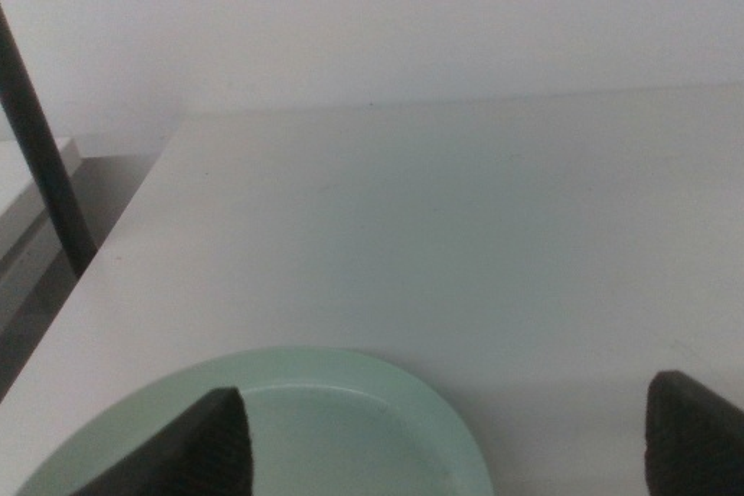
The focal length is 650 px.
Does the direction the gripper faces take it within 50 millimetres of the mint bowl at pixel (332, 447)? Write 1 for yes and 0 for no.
0
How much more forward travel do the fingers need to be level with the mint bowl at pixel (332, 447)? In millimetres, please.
137 millimetres
